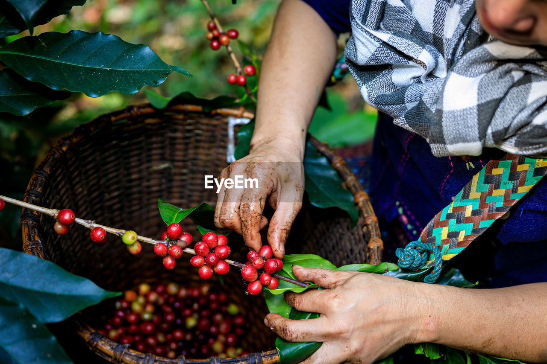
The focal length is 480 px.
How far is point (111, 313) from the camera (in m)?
0.836
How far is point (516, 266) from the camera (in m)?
0.637
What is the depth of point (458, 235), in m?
0.561
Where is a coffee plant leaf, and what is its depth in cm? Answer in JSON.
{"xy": [326, 184], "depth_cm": 68.3}
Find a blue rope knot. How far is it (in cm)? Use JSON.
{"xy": [420, 258], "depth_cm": 54.8}
